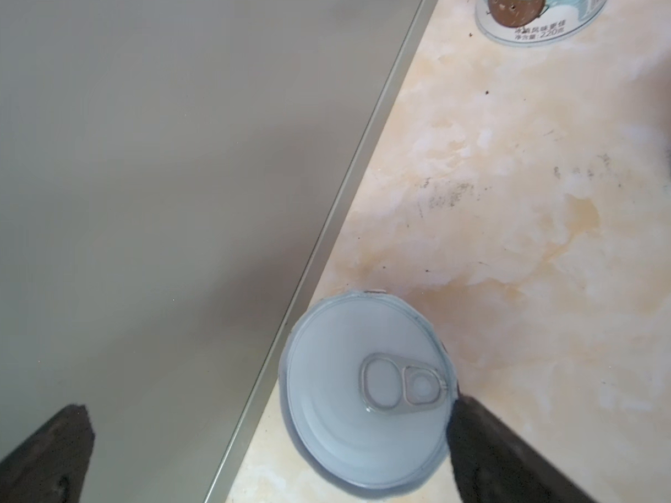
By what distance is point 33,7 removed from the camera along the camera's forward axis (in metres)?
0.071

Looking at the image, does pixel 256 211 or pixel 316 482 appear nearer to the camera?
pixel 256 211

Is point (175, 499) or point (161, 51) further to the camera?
point (175, 499)

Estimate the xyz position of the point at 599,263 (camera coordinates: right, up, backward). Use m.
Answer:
(0.128, -0.004, -0.213)

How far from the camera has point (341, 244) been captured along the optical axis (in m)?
0.255

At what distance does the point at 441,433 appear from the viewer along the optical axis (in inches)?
6.12

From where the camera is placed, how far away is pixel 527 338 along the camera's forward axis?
21.2cm

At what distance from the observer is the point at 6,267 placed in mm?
85

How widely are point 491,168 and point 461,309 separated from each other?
8.4cm

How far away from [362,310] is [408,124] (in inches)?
5.87

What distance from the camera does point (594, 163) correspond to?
228 millimetres

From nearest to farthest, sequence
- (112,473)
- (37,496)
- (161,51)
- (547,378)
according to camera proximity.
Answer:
(37,496), (161,51), (112,473), (547,378)

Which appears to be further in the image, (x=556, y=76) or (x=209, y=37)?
(x=556, y=76)

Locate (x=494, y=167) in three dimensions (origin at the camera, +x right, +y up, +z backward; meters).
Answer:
(0.094, 0.050, -0.242)

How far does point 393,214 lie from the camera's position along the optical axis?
25.2 centimetres

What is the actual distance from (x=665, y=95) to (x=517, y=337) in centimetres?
14.8

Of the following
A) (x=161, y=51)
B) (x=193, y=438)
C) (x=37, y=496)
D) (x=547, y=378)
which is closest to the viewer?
(x=37, y=496)

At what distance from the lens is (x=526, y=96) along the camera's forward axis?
0.822ft

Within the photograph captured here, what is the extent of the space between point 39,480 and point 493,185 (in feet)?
0.792

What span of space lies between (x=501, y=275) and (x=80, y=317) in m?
0.204

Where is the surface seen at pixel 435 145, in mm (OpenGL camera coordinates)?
(64, 68, -258)

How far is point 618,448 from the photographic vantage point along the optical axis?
7.54 inches

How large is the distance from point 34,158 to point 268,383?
0.179m
